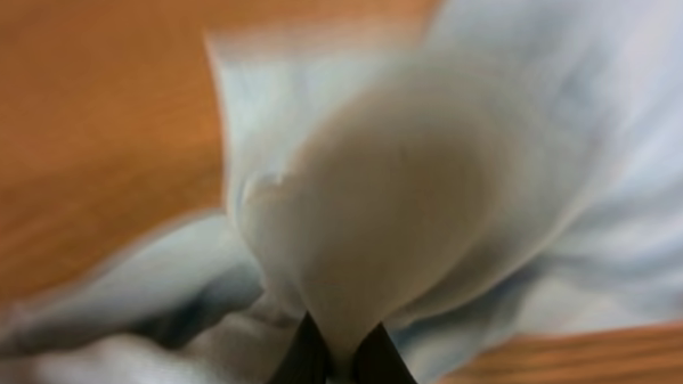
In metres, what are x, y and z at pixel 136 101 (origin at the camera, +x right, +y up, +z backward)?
(-0.098, 0.043, -0.175)

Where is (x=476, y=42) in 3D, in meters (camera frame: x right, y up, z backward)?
(0.054, 0.060, -0.149)

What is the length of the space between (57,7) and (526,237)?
23.9cm

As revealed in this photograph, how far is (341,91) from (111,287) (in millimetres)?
153

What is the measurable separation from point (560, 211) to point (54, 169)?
0.24 metres

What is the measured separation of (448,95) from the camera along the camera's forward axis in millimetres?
154

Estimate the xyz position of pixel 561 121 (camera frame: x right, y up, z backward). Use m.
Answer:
(0.089, 0.029, -0.150)

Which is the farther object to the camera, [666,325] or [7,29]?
[7,29]

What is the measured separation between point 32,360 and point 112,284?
0.231ft

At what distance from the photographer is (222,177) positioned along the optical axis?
173 millimetres

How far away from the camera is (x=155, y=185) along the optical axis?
179mm

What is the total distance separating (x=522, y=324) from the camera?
162 millimetres

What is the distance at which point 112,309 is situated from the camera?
0.19m

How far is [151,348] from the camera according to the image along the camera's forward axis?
0.19 m

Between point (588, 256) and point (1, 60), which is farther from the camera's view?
point (1, 60)

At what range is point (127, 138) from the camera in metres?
0.18

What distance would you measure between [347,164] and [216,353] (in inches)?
4.58

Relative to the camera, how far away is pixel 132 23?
0.17 metres

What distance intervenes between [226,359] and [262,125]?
11.7 cm

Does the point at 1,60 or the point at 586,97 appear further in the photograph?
the point at 1,60

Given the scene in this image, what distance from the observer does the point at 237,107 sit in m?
0.17
